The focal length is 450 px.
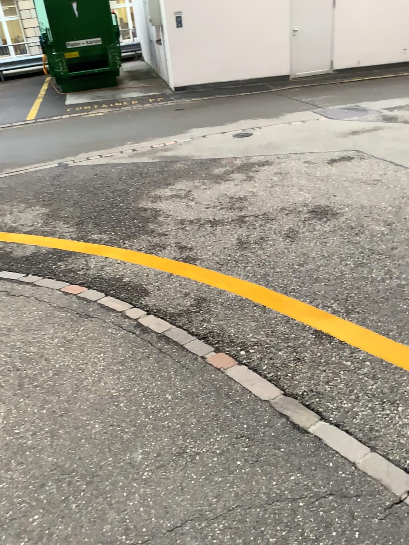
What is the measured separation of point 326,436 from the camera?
5.68 ft

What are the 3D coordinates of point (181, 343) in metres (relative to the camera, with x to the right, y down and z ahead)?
(-0.12, 0.40, 2.36)

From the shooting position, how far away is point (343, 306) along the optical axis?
2.50 m

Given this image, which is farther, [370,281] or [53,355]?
[370,281]

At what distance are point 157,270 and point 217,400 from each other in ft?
4.43

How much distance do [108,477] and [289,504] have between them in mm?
659

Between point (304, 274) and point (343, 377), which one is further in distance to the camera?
point (304, 274)

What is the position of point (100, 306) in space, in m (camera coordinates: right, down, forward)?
(-0.63, 0.24, 2.73)

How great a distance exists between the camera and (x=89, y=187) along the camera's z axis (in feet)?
16.4

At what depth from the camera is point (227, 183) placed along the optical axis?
15.4 feet

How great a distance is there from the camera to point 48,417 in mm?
1956

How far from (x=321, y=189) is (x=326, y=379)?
2.59m

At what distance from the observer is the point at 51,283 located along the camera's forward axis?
10.1 ft

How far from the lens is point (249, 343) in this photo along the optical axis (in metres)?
2.33

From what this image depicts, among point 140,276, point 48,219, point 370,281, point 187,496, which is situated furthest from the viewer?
point 48,219

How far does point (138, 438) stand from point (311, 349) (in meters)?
0.95

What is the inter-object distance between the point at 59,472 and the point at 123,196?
10.9 feet

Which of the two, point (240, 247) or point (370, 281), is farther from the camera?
point (240, 247)

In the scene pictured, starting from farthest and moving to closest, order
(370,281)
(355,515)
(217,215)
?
(217,215) → (370,281) → (355,515)

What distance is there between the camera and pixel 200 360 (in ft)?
7.25

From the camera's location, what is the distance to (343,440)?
171 cm

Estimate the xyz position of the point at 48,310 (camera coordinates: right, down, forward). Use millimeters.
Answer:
(-938, 269, 2732)

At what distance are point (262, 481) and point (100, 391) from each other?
853 mm
